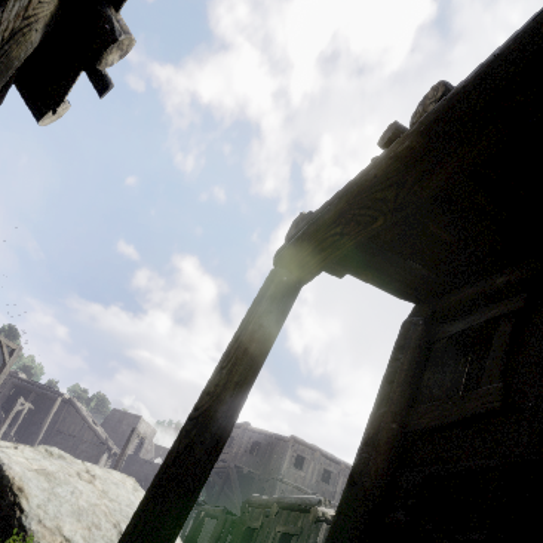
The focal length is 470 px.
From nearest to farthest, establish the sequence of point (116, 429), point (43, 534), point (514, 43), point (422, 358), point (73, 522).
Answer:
point (514, 43)
point (422, 358)
point (43, 534)
point (73, 522)
point (116, 429)

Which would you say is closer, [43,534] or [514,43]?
[514,43]

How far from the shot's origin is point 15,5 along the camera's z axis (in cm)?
424

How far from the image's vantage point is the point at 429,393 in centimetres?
520

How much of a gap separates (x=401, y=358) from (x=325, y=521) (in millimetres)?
8611

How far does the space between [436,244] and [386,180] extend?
1997 millimetres

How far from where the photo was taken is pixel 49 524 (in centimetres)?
769

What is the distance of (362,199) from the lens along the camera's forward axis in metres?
4.32

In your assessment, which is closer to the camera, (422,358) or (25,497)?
(422,358)

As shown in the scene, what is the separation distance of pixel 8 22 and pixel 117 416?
58622 millimetres

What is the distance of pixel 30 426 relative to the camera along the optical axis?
41870mm

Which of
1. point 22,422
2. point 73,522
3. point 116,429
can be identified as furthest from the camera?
point 116,429

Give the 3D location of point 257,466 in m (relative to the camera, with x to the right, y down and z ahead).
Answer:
(-0.86, 13.16, 30.45)

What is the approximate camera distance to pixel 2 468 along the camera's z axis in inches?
308

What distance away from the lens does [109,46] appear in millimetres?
5468

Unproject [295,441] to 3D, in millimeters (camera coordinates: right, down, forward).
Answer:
(1701, 11266, 30086)

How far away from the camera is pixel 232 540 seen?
15147 mm

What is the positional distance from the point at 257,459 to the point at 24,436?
23.9m

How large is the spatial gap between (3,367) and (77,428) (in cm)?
2547

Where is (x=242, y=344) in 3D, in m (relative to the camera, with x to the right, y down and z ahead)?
(-0.29, 0.79, 4.94)

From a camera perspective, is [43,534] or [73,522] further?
[73,522]

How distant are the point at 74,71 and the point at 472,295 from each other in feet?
18.9

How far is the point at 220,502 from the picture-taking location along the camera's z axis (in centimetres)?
3220
